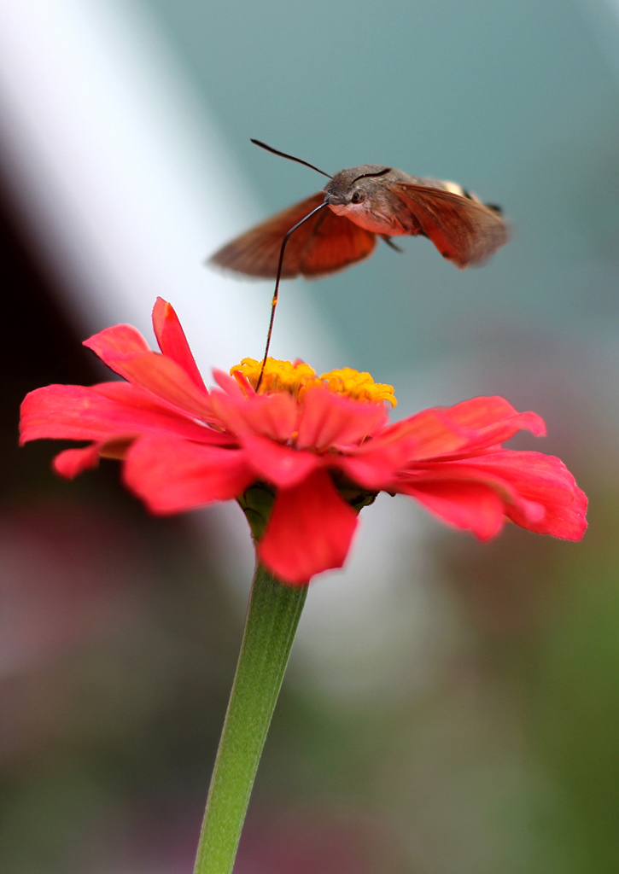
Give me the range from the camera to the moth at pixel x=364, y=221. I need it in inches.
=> 6.9 inches
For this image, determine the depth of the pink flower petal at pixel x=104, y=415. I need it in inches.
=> 5.7 inches
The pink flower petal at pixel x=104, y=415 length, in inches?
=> 1.0 inches
